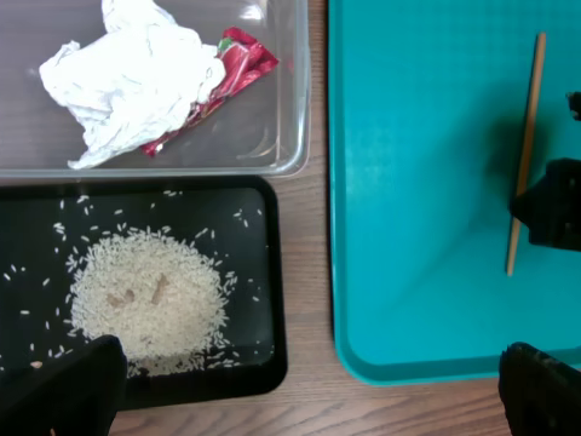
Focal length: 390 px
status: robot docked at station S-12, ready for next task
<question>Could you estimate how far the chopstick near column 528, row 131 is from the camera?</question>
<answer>The chopstick near column 528, row 131 appears at a camera distance of 375 mm.</answer>
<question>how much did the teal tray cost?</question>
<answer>can't tell from the photo</answer>
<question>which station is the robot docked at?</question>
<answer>S-12</answer>
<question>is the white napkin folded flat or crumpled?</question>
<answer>crumpled</answer>
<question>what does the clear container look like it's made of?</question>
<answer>It looks like transparent plastic.</answer>
